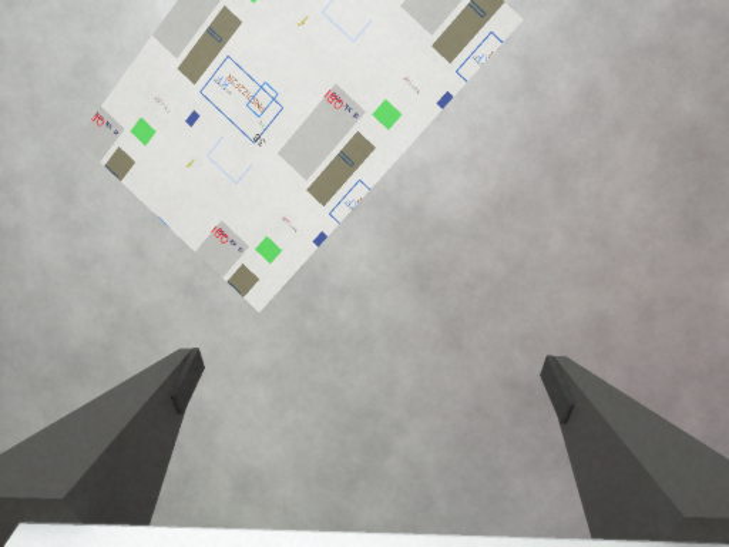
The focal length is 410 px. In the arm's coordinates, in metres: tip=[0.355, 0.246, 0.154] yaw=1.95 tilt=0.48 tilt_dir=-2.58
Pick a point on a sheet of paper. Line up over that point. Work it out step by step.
Sheet of paper: at (282, 117)
Going straight down, the gripper lands at: (398, 274)
Error right in the image ~ -0.093 m
Error up in the image ~ 0.121 m
Image right, in the arm's axes = (cos(yaw), sin(yaw)) = (cos(1.95), sin(1.95)) = (-0.370, 0.929)
Image up, in the arm's axes = (-sin(yaw), cos(yaw)) = (-0.929, -0.370)
Move = error right * image right + error up * image up = -0.093 * (-0.370, 0.929) + 0.121 * (-0.929, -0.370) = (-0.078, -0.131) m
Goal = tip + move = (0.355, 0.246) + (-0.078, -0.131) = (0.277, 0.115) m
Length of the move = sqrt((-0.078)**2 + (-0.131)**2) = 0.152 m
Lined up before moving (within 0.02 m)? 0.152 >= 0.02, so no
